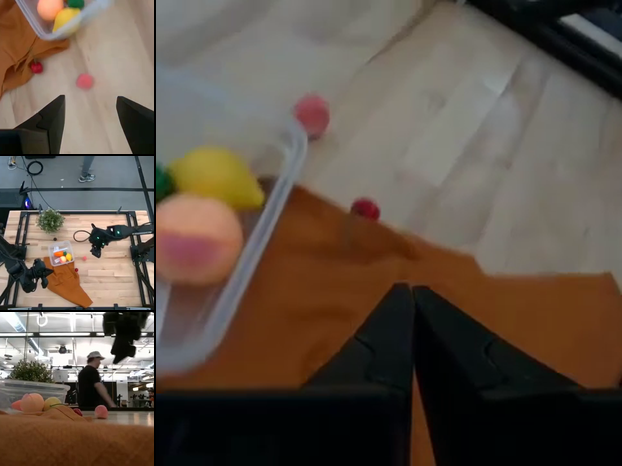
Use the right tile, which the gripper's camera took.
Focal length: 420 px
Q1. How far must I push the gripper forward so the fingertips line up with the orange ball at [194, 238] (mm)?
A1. 114 mm

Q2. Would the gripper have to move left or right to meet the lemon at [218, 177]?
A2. left

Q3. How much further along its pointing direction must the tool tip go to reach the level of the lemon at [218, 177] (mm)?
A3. 159 mm

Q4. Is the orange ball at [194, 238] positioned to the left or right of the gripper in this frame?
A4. left

